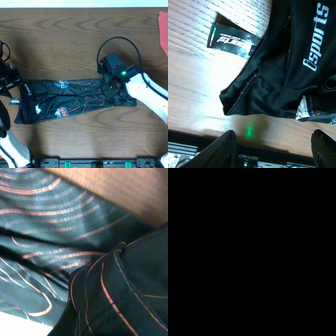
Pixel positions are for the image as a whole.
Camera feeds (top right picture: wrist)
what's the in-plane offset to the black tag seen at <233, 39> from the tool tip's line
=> left: 3.9cm and up: 4.6cm
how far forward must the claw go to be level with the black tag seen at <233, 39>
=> 8.3cm
